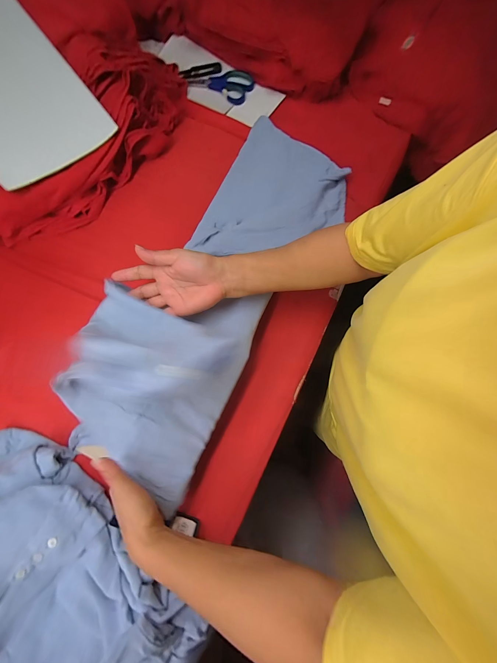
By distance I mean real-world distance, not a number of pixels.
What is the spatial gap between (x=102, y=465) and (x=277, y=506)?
2.857 feet

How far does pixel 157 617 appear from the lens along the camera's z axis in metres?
0.299

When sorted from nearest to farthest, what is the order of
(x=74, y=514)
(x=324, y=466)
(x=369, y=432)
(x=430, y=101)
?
(x=369, y=432)
(x=74, y=514)
(x=430, y=101)
(x=324, y=466)

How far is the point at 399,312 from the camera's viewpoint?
23.1 cm

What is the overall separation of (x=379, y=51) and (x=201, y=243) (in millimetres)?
551

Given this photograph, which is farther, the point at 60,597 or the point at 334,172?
the point at 334,172

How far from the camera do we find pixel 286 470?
1.058m

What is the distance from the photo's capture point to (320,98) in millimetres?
529

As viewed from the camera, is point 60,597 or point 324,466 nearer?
point 60,597

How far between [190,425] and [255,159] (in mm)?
502

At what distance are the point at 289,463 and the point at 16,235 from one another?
3.784 feet

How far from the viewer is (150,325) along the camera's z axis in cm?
34.4

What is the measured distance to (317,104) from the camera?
523 millimetres

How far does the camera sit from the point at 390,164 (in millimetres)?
490

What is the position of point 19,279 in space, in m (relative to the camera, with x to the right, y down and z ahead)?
(-0.424, -0.096, 0.457)

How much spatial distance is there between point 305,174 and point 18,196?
1.635 feet

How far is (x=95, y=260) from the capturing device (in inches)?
18.04

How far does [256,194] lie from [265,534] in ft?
3.791

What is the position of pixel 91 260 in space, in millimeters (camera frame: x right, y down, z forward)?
(-292, -132, 458)

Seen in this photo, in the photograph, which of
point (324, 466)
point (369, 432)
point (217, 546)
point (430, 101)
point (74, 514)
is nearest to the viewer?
point (369, 432)

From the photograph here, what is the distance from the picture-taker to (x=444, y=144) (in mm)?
541

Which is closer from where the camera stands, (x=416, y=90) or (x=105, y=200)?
(x=105, y=200)

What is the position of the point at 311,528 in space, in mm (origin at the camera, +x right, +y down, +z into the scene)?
(230, 721, 903)
